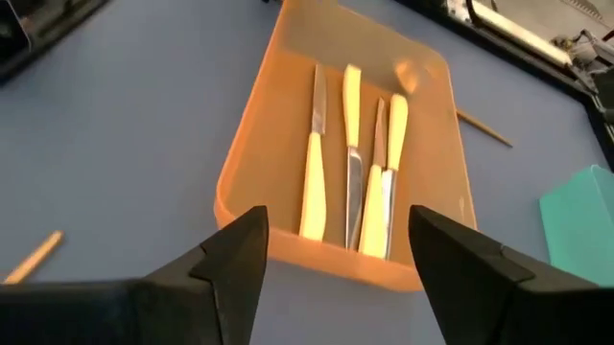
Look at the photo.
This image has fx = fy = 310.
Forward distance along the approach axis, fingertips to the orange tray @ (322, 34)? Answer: Still 10.6 inches.
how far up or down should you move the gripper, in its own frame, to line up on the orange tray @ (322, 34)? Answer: Shift 3.1 inches up.
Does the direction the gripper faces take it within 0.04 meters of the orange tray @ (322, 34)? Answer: Nope
